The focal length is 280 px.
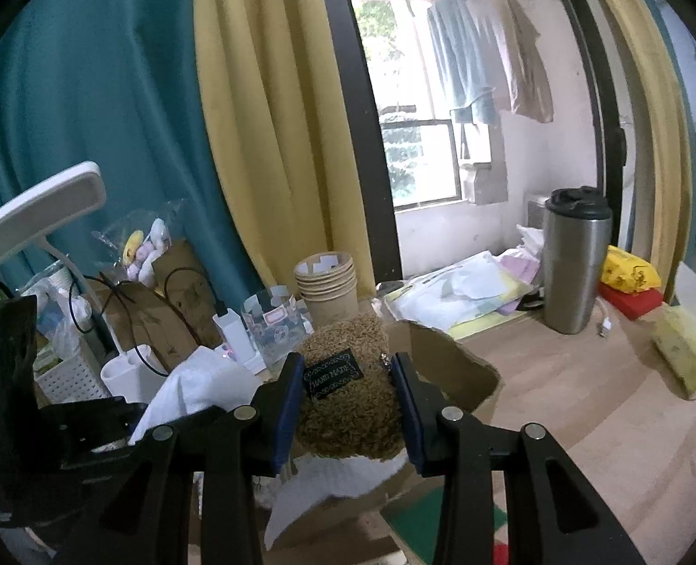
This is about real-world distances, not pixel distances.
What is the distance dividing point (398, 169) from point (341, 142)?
184.0 cm

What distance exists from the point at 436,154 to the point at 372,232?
179.3 cm

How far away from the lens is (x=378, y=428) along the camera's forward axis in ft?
0.30

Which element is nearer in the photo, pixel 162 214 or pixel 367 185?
pixel 162 214

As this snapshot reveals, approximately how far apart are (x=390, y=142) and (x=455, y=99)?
819mm

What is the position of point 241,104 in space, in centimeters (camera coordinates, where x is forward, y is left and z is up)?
(29.5, 13.6, 22.9)

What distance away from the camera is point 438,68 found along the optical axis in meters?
1.09

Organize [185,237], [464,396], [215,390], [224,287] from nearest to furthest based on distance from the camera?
[215,390] → [464,396] → [185,237] → [224,287]

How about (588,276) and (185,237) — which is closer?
(588,276)

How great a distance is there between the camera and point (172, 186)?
30.8 cm

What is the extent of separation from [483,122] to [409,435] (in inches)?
51.85

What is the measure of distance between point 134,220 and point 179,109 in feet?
0.58

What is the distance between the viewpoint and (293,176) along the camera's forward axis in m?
0.36

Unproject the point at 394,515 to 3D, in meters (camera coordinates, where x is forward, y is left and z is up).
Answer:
(0.149, -0.033, -0.165)

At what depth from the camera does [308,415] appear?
0.10 meters

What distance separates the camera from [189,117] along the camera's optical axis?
0.32m

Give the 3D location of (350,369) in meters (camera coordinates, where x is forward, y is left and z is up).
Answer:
(0.111, -0.001, -0.035)

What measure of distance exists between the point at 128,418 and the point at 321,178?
1.158 feet

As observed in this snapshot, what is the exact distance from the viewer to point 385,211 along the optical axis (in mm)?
497

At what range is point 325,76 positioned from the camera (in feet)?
0.87

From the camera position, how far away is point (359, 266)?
41.9 centimetres

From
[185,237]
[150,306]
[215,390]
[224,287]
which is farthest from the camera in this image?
[224,287]

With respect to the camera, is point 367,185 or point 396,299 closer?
point 396,299
